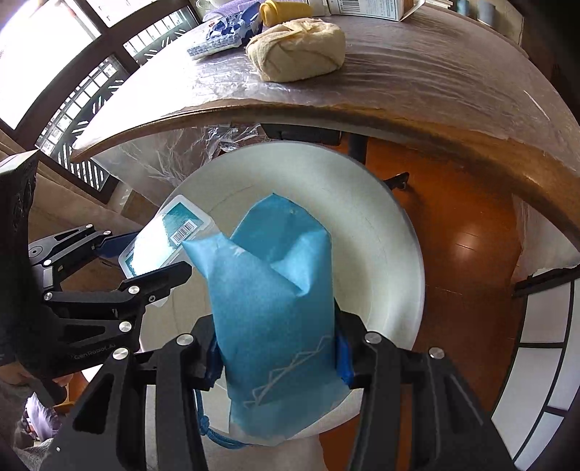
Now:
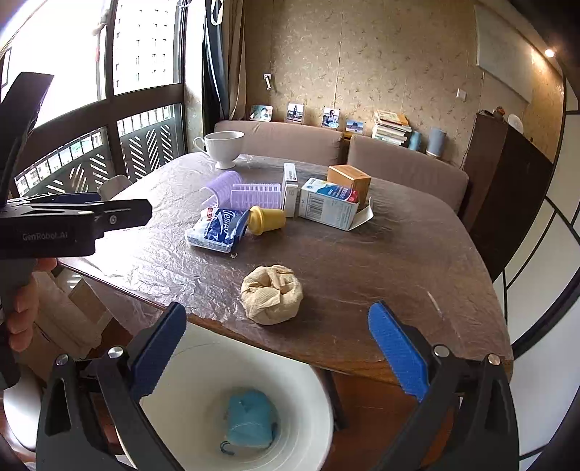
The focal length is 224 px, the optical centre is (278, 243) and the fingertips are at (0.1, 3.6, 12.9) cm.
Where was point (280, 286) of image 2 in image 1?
[305, 29]
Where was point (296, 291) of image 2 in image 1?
[330, 26]
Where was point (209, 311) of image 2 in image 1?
[208, 95]
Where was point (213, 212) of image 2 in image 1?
[215, 21]
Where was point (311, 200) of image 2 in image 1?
out of view
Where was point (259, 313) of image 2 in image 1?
[270, 51]
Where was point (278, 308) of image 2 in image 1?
[302, 39]
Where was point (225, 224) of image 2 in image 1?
[230, 21]
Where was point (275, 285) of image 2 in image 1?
[296, 29]
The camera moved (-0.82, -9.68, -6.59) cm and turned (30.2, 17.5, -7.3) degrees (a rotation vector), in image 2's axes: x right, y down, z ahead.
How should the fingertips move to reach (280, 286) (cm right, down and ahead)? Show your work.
Same point in image 1: (305, 29)
Lens distortion: too large to triangulate
Depth by eye ≈ 19.3 cm
Right of the camera = (x − centre x) × depth ÷ focal length = (280 − 278) × 19.3 ÷ 224 = 0.2 cm
Down from the camera = (y − centre y) × depth ÷ focal length = (286 − 243) × 19.3 ÷ 224 = 3.7 cm
From the fingertips = (right, down, depth) − fingertips = (0.2, 3.7, 19.3) − (0.1, 3.6, 12.9) = (0.1, 0.1, 6.4) cm
Between the fingers? no
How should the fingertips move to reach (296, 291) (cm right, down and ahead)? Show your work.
Same point in image 1: (330, 26)
Lens distortion: too large to triangulate
Depth by eye ≈ 18.8 cm
Right of the camera = (x − centre x) × depth ÷ focal length = (296 − 278) × 18.8 ÷ 224 = 1.5 cm
Down from the camera = (y − centre y) × depth ÷ focal length = (291 − 243) × 18.8 ÷ 224 = 4.0 cm
From the fingertips = (right, down, depth) − fingertips = (1.5, 4.0, 18.8) − (0.1, 3.6, 12.9) = (1.4, 0.4, 5.9) cm
Between the fingers? no
